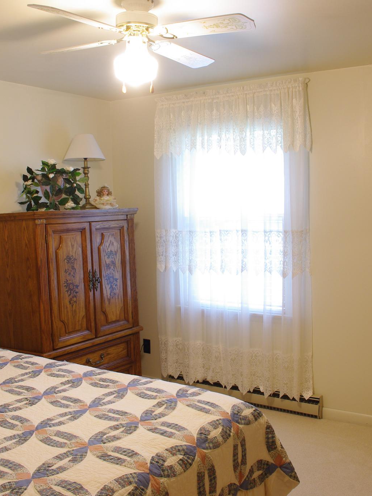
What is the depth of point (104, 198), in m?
3.749
